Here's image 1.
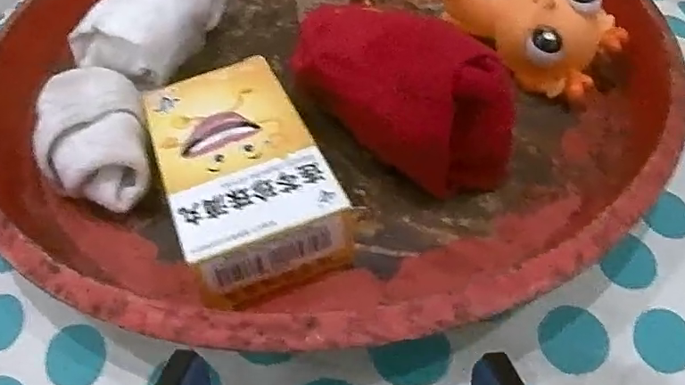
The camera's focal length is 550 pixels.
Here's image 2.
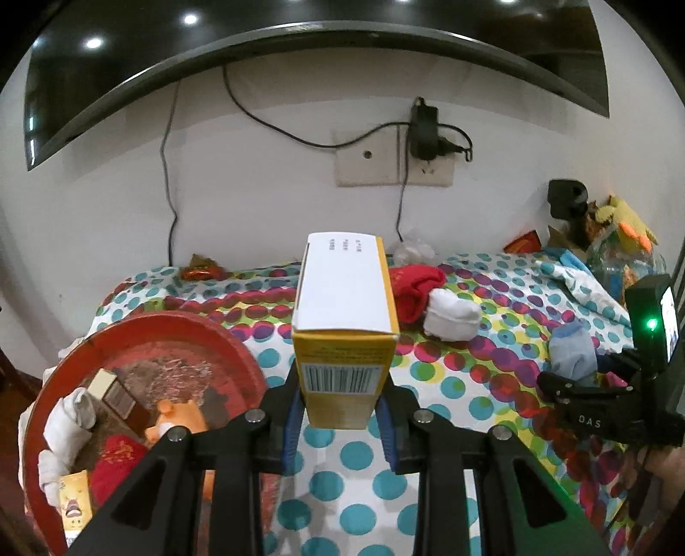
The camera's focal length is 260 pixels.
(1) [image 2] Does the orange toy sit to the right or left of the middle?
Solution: left
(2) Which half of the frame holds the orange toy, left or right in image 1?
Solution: right
